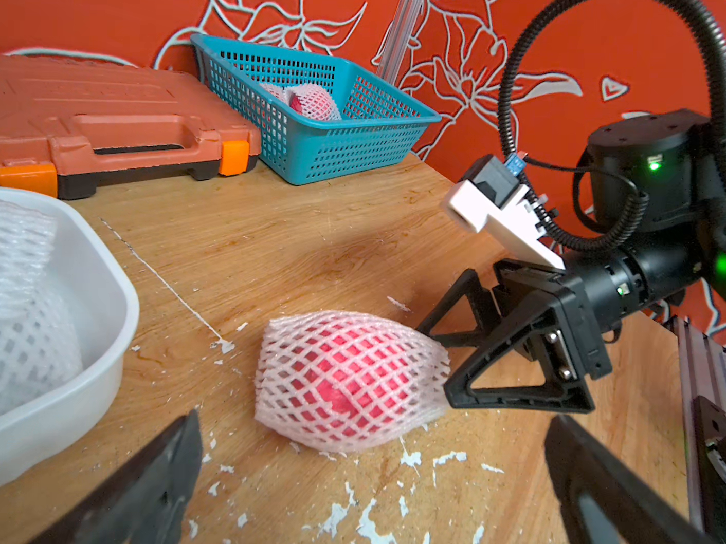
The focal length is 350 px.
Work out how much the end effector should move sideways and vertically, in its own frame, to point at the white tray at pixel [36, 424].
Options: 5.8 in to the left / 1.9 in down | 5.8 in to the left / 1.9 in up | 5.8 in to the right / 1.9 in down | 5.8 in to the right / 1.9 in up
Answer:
5.8 in to the left / 1.9 in down
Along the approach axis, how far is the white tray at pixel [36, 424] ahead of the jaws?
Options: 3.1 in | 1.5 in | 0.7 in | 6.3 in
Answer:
1.5 in
